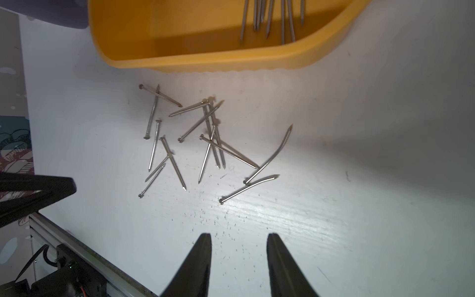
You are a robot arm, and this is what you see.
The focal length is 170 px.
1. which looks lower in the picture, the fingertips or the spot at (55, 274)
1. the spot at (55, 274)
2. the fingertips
1.
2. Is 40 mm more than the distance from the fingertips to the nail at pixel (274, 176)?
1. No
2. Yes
1.
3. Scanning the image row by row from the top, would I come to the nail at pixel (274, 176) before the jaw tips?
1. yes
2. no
1.
